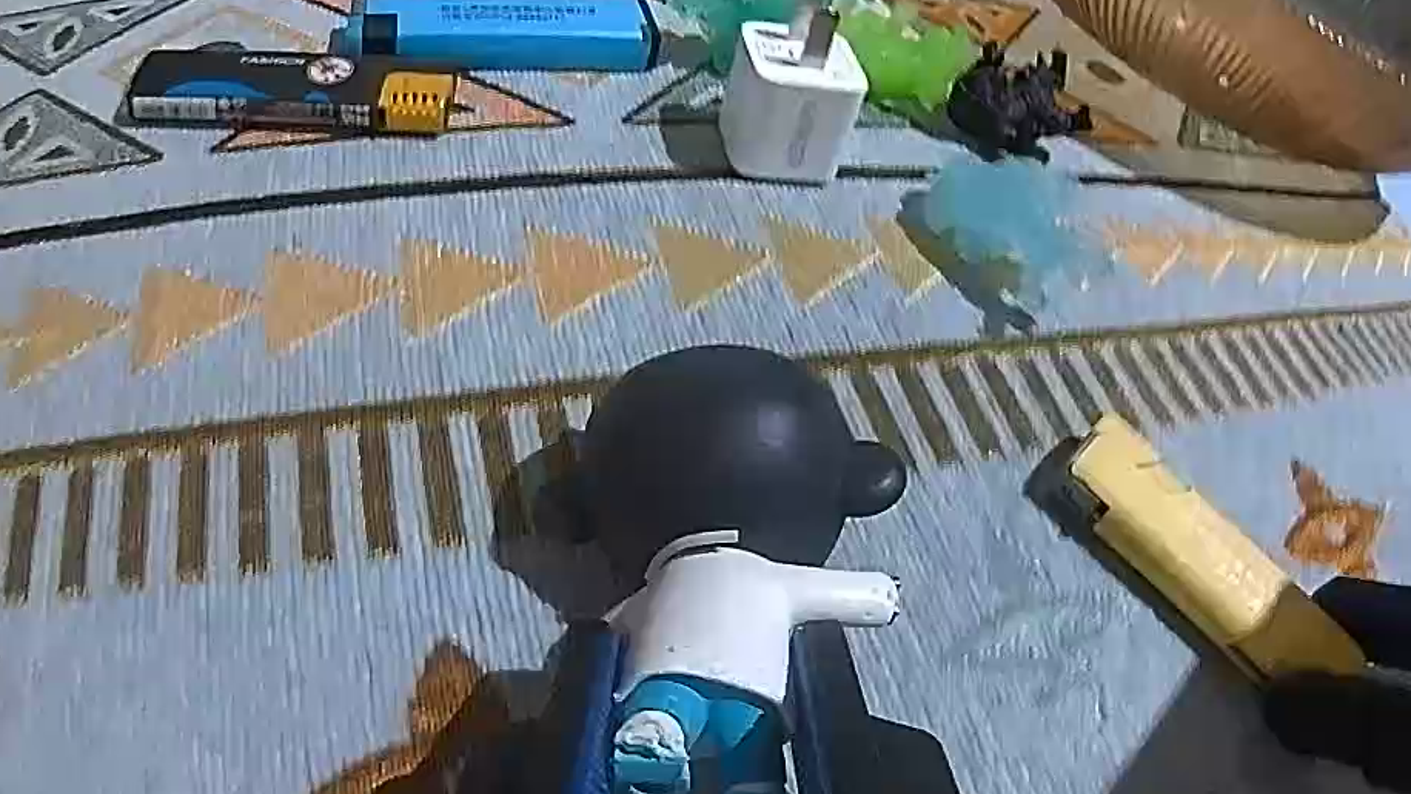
object width the white charger ... 31 mm
the blue lighter near (499, 33) depth from viewpoint ... 221 mm
the patterned mat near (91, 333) vs the black lighter near (291, 91) farther ... the black lighter
camera-to-white charger distance ... 203 mm
